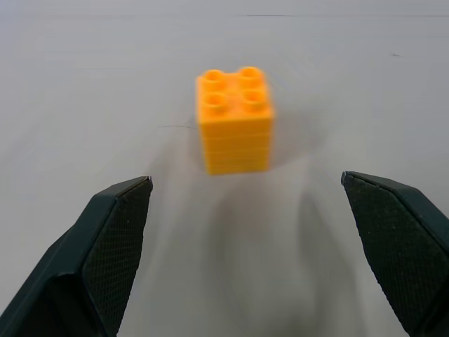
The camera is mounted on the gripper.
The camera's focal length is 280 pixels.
the yellow-orange cube at (234,119) width (real) (cm): 3
the yellow-orange cube at (234,119) depth (from camera) (cm): 11
the yellow-orange cube at (234,119) max extent (cm): 5
